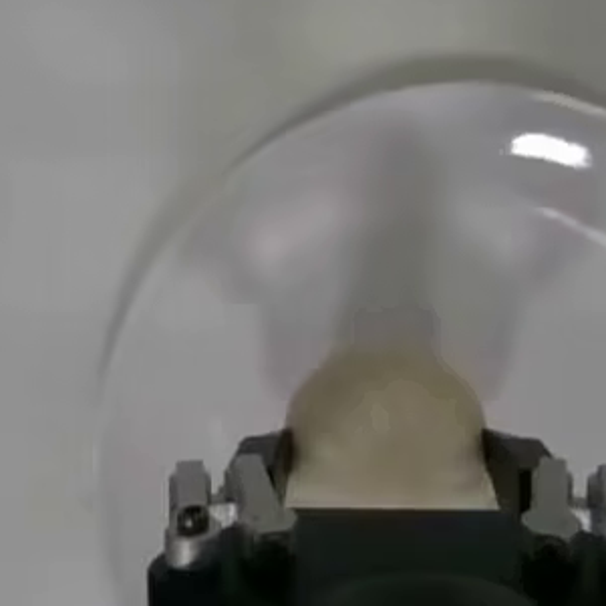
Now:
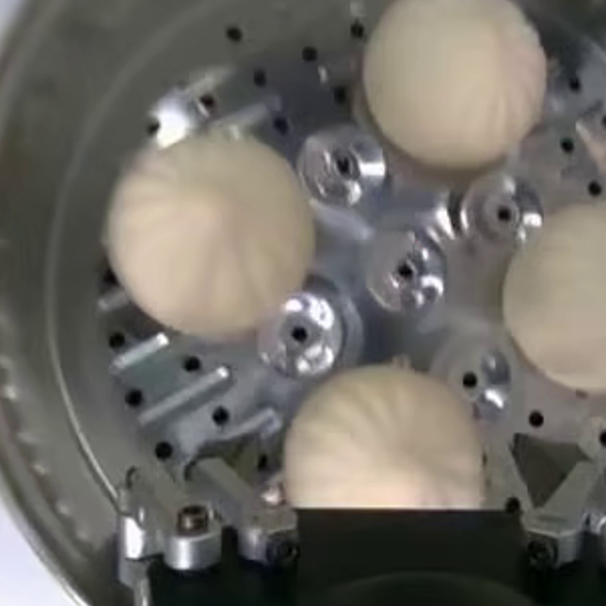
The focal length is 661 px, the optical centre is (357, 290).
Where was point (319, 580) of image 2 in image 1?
on the gripper
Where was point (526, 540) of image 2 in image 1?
on the gripper
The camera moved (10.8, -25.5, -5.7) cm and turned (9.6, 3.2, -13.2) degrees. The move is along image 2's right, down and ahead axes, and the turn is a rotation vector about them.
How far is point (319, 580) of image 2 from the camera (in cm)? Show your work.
In image 1: it moves with the camera, so can't triangulate
Depth ≈ 13.9 cm
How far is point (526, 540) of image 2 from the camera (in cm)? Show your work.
In image 1: it moves with the camera, so can't triangulate
Depth ≈ 15.1 cm
